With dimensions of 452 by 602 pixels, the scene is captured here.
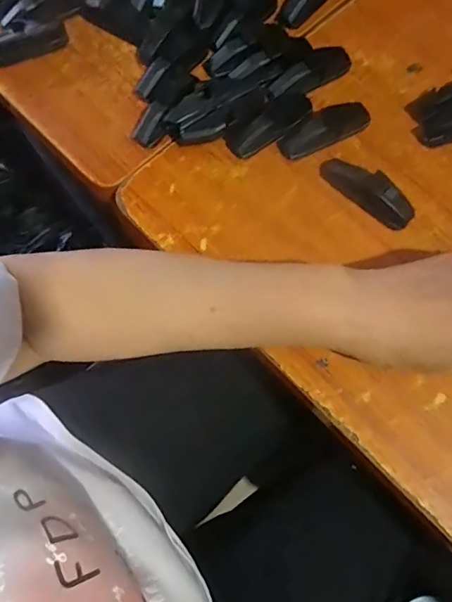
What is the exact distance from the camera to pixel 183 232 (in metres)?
0.36

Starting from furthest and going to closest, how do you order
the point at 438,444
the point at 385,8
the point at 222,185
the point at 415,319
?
the point at 385,8 → the point at 222,185 → the point at 438,444 → the point at 415,319

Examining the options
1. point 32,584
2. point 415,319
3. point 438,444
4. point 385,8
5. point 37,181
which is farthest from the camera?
point 37,181

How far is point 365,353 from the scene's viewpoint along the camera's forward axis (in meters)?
0.30

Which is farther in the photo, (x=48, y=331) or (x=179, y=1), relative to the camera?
(x=179, y=1)

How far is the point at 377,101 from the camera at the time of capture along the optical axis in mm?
402

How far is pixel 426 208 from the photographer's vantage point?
37.1 centimetres

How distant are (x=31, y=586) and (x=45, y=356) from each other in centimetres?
13.5

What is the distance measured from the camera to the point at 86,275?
0.986ft

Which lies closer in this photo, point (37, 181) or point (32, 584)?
point (32, 584)

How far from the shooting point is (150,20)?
40.7 cm

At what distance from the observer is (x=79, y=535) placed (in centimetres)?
26.1

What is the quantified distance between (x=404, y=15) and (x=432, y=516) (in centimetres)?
41.1

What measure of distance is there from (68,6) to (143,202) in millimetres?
201

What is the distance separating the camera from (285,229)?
1.194 feet

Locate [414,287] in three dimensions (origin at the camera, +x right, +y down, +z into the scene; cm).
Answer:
(11.1, -0.8, 28.4)

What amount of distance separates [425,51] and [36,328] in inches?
15.36

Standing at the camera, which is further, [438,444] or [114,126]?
[114,126]

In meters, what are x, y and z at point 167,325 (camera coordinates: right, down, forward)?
(-0.036, 0.015, 0.299)

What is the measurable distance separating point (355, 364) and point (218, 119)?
0.21 m

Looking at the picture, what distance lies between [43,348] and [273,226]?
0.604ft

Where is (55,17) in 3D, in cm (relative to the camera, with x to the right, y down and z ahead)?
(-14.5, -24.2, 41.4)

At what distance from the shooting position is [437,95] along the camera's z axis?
1.299 ft
